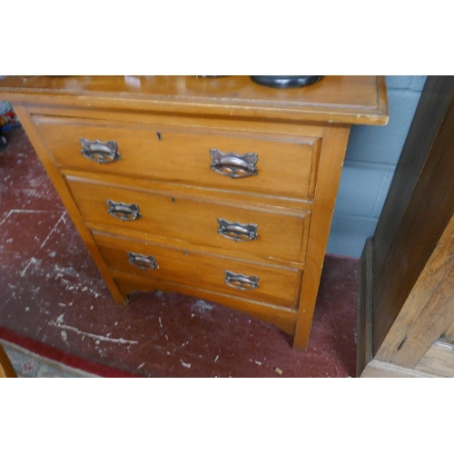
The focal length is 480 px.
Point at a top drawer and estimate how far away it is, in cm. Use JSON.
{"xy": [189, 156], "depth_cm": 133.4}
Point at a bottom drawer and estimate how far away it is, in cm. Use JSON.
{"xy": [202, 270], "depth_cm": 171.4}
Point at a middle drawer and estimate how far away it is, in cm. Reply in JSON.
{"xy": [193, 219], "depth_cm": 151.5}
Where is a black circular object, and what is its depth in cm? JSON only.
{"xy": [285, 80], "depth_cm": 118.5}
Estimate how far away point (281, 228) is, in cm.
142.1
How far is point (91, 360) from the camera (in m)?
1.931
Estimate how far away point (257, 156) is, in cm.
127.2
